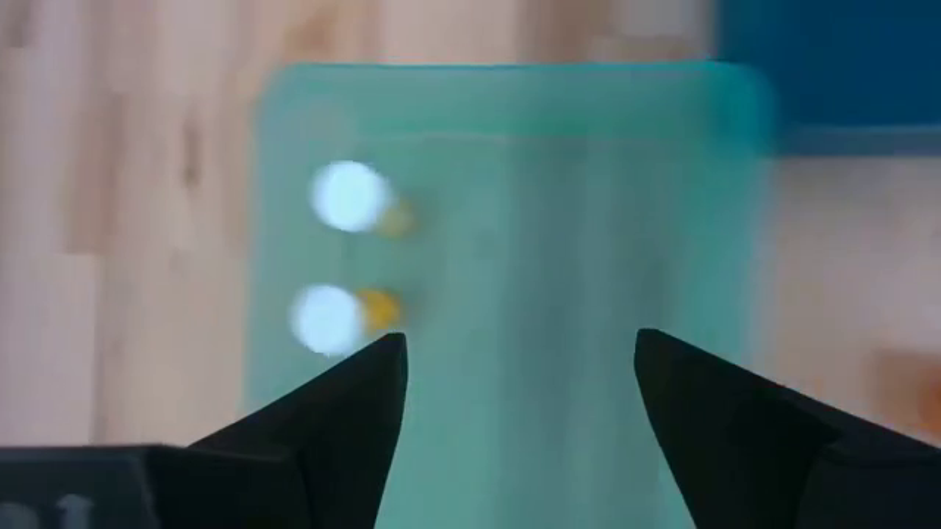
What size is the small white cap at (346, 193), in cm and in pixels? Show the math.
Real size ≈ 3.0 cm
Edge pixels: (318, 173), (380, 218)
Size in pixels = √((380 − 318)² + (218 − 173)²) = 77 px
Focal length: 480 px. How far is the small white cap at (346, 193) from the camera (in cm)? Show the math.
Depth = focal length × real size / size in pixels = 480 × 3.0 / 77 = 18.7 cm
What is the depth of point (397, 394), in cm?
9.6
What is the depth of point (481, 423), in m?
0.238
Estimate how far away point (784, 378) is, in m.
0.223
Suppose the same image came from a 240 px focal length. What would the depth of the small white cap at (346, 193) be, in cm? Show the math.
Depth = focal length × real size / size in pixels = 240 × 3.0 / 77 = 9.4 cm
